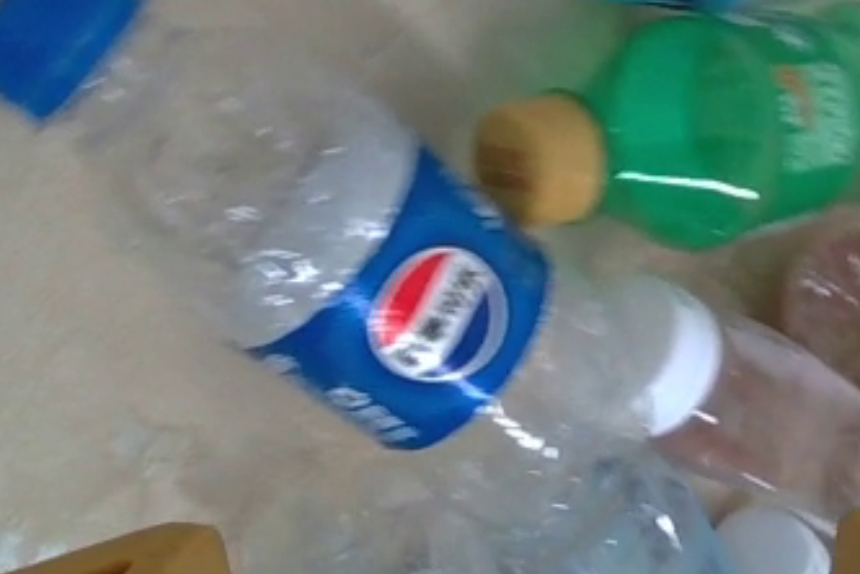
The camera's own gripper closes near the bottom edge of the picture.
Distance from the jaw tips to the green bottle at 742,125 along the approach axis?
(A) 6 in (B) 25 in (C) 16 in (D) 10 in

A

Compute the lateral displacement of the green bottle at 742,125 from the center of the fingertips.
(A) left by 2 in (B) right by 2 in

B

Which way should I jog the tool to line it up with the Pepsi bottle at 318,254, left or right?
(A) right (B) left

B

